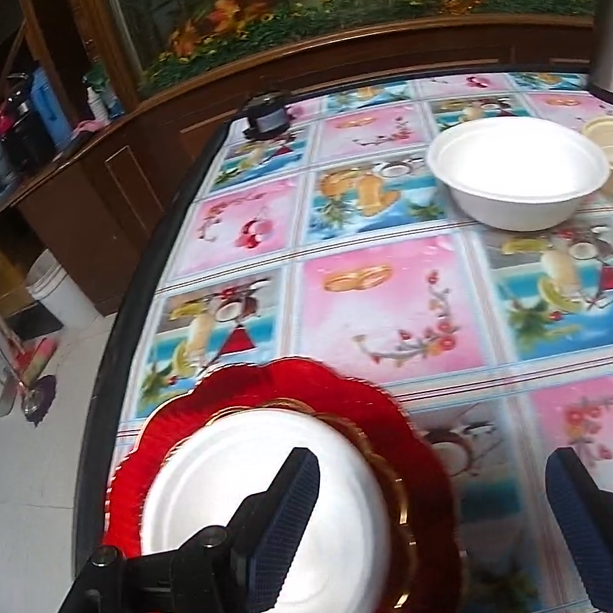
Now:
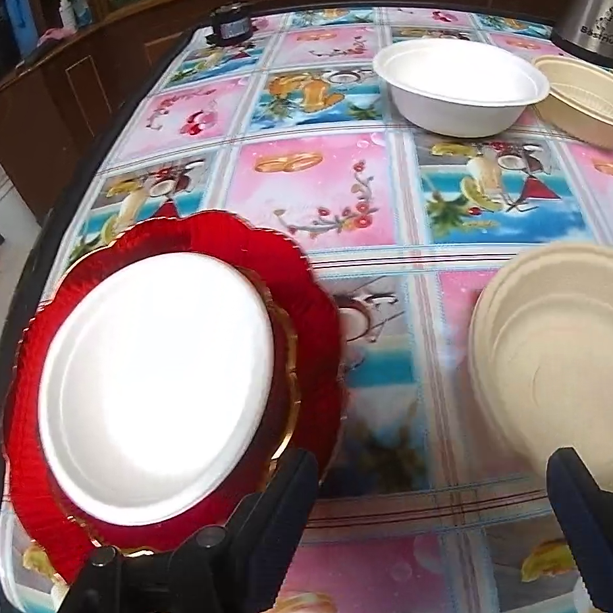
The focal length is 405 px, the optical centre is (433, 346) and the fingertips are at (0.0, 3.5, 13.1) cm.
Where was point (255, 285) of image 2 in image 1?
[350, 437]
